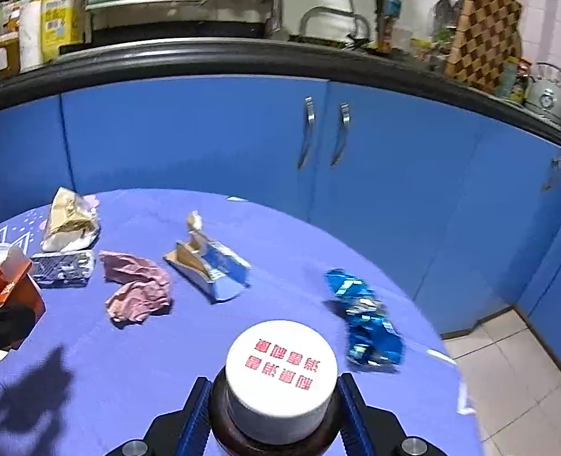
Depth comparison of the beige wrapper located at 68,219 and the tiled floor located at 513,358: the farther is the tiled floor.
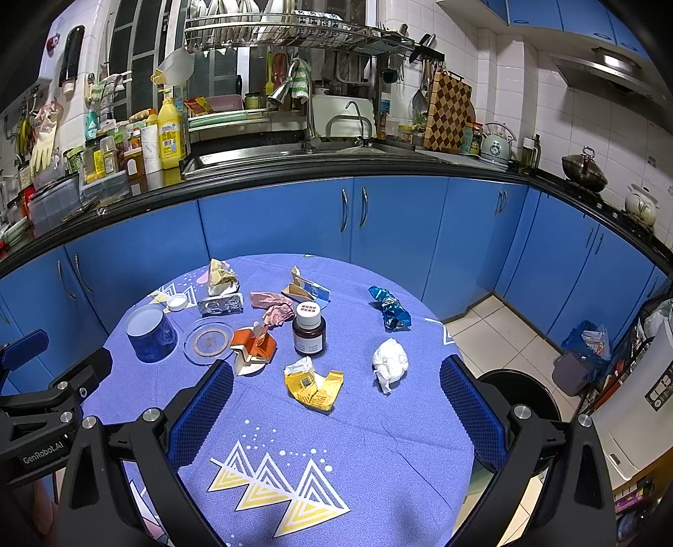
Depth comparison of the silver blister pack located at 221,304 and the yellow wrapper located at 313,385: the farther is the silver blister pack.
